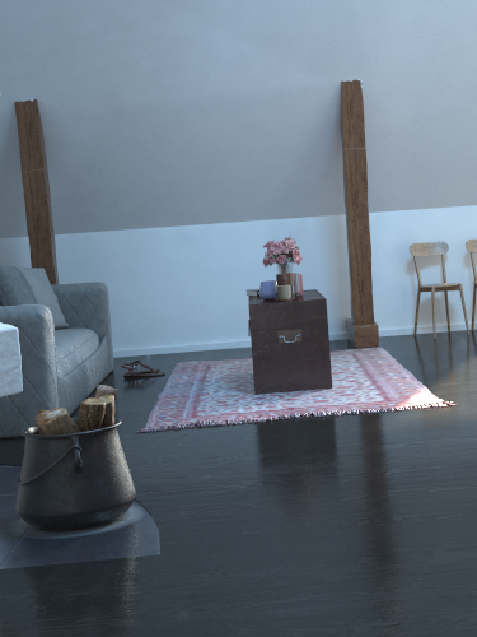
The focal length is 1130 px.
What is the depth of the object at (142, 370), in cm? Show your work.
Opposite edges: (123, 377), (163, 372)
Physical size ≈ 26.4 cm
Size in pixels = √((163 - 123)² + (377 - 372)²) = 40 px
Distance from the camera = focal length × physical size / size in pixels = 1130 × 26.4 / 40 = 745.8 cm
